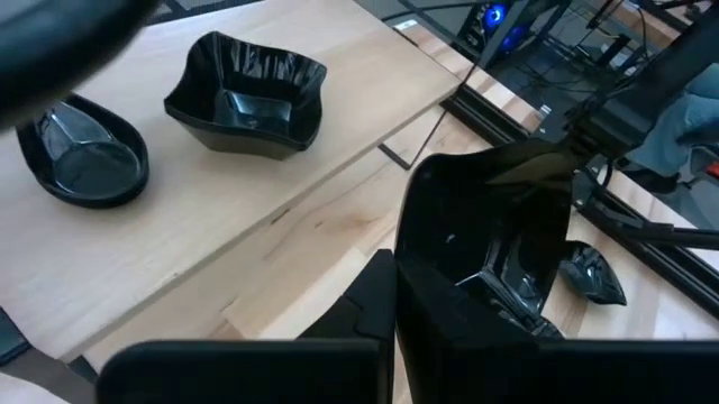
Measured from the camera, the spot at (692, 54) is 37.9 cm away.
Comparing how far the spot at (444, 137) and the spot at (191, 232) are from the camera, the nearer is the spot at (191, 232).
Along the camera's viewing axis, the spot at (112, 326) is 17.4 cm out.
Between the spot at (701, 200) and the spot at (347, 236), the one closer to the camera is the spot at (347, 236).
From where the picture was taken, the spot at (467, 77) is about 64.8 cm away.
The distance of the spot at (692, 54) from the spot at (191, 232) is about 50.8 cm.
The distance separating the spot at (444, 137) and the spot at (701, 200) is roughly 209.6 cm.
